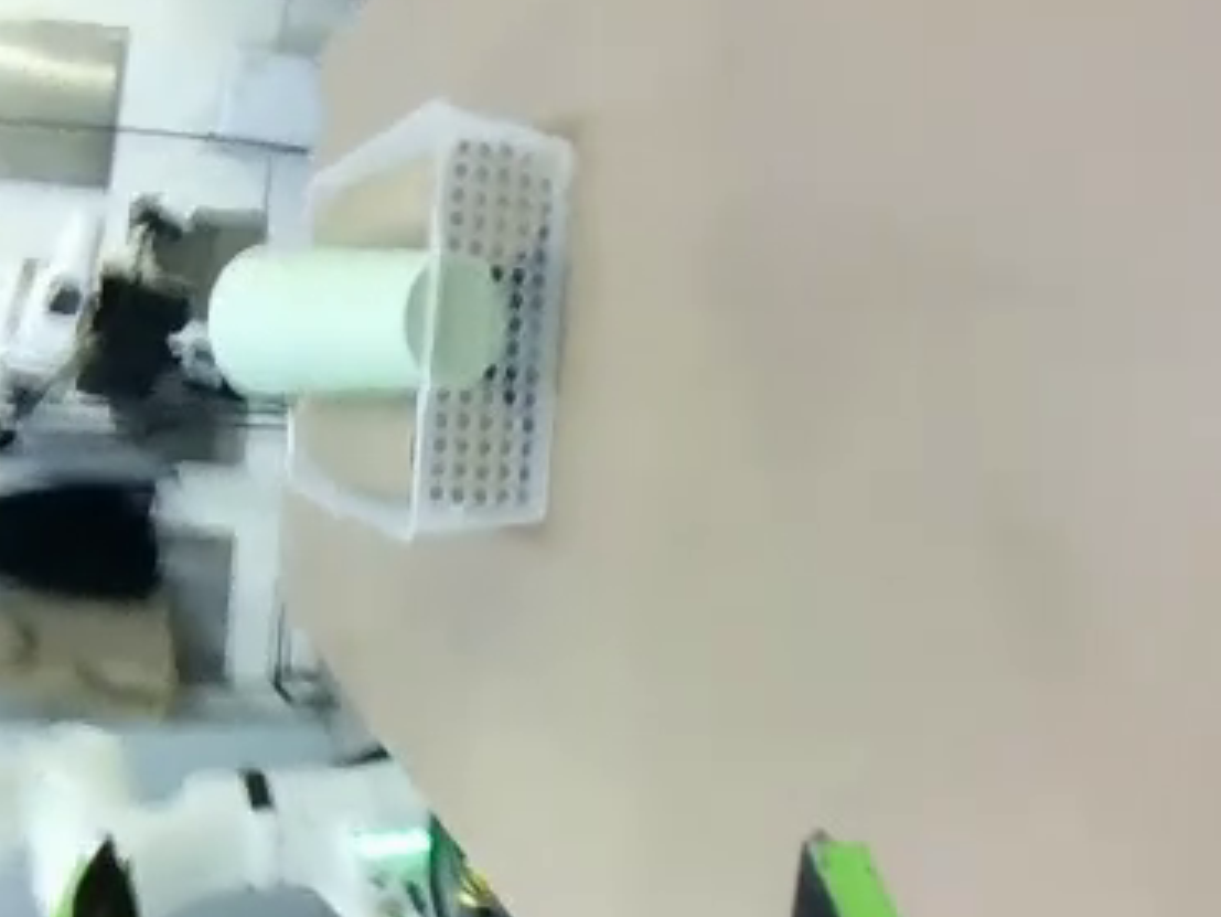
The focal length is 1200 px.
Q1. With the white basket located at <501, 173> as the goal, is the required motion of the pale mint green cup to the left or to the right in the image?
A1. right

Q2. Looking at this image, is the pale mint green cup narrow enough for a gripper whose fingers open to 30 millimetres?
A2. No

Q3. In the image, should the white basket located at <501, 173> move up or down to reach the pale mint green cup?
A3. down

